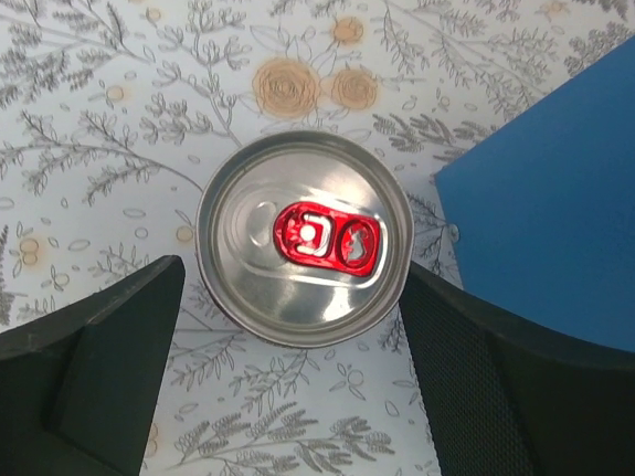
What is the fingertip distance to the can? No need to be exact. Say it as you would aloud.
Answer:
five centimetres
